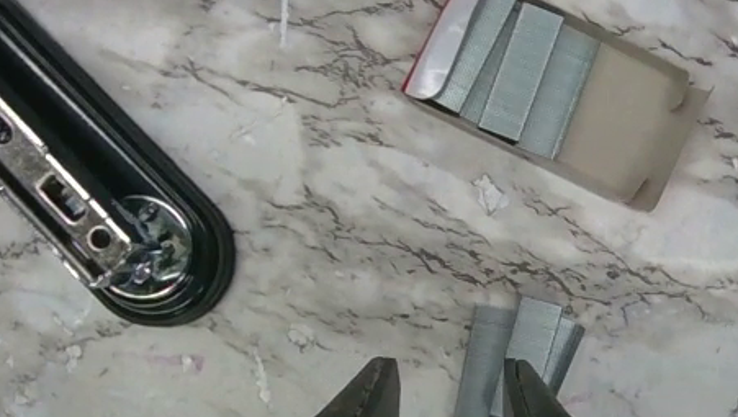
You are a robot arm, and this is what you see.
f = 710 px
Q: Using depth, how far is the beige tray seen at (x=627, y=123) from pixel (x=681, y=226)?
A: About 1.3 in.
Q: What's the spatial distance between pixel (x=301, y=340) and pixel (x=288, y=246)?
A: About 1.1 in.
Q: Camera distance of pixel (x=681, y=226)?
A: About 7.8 in.
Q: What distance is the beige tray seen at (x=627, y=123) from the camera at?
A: About 7.8 in.
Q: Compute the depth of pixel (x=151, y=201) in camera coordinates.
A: About 8.1 in.
